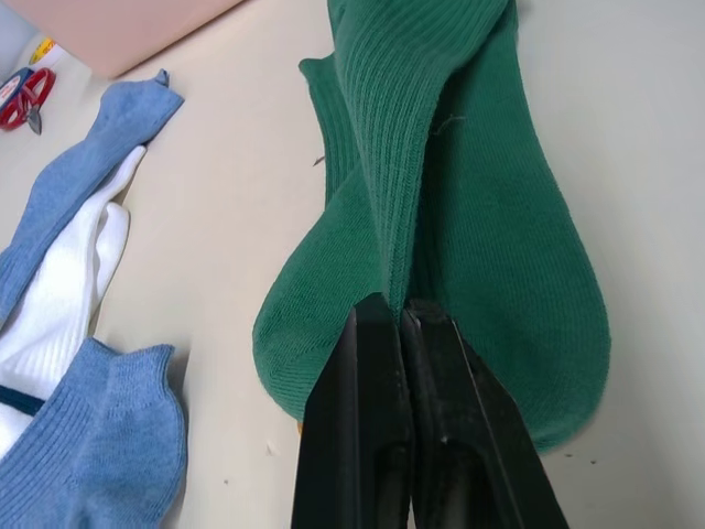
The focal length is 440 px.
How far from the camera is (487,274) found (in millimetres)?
113

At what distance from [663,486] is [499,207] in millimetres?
73

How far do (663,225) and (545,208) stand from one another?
0.028 metres

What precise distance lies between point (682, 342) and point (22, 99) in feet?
2.156

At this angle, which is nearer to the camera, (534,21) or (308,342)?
(308,342)

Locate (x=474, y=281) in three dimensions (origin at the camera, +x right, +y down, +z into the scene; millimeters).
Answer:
(32, 4, 114)

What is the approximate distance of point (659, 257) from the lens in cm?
10.4

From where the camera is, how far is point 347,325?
78mm

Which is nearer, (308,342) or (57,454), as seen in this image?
(308,342)

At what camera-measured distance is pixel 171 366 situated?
166 millimetres

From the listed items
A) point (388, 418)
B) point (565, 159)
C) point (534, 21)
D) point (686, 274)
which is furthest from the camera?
point (534, 21)

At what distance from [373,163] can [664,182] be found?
7.6 centimetres

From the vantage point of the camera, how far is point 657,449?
0.289ft

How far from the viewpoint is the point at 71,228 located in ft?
0.822

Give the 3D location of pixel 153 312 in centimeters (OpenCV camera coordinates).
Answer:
(-8.7, 2.0, 19.0)

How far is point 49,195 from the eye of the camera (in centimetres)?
28.7

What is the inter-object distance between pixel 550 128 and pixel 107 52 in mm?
370

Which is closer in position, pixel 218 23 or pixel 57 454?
pixel 57 454

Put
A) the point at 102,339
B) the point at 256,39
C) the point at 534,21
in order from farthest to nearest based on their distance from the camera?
the point at 256,39 → the point at 102,339 → the point at 534,21

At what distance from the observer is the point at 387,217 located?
0.108 m

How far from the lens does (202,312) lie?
17.3 centimetres

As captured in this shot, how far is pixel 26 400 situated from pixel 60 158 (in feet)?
0.622

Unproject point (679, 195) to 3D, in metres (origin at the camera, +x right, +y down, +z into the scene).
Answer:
(0.083, -0.018, 0.109)
